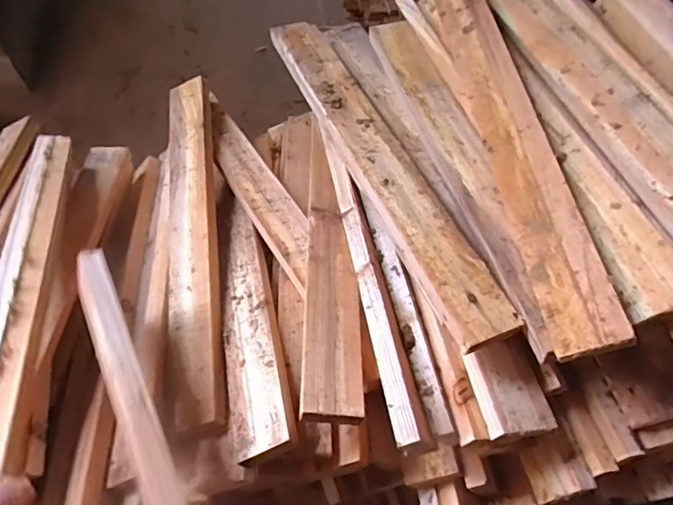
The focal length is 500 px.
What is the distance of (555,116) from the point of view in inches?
18.59

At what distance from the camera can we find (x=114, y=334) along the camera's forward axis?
418 millimetres

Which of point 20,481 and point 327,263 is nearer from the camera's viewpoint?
point 20,481

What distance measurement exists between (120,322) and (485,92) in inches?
15.88

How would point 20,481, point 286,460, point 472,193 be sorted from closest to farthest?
1. point 20,481
2. point 286,460
3. point 472,193

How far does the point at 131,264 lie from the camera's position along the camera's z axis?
0.639 meters

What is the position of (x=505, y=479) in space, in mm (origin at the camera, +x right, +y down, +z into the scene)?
(161, 216, 476)

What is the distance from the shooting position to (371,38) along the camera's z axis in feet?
2.114

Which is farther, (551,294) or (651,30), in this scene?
(651,30)

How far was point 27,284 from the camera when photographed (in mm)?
473

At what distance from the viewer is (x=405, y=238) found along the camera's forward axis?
0.446m

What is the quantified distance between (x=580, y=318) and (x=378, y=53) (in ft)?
1.379

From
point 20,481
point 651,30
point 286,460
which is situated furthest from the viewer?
point 651,30

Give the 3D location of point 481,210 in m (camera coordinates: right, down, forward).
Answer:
(0.134, -0.038, 0.464)

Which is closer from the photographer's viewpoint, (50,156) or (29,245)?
(29,245)

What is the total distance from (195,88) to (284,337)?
1.246 ft

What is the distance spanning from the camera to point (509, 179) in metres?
0.443

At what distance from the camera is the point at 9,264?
477 mm

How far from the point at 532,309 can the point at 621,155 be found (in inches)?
6.17

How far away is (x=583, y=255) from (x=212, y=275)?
354 mm

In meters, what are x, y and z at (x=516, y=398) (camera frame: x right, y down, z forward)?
(0.146, 0.118, 0.406)

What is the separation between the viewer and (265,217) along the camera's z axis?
58.0 centimetres

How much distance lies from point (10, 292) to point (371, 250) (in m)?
0.332
